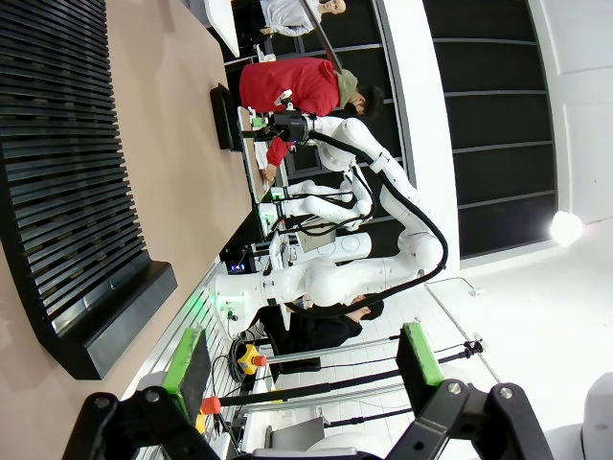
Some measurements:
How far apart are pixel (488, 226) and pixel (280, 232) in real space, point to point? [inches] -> 162.2 in
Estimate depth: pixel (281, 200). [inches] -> 89.7 in
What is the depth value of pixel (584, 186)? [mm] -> 4235 mm
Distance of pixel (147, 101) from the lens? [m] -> 0.447 m
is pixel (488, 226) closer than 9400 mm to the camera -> yes
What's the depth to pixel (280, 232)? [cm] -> 264.6 cm
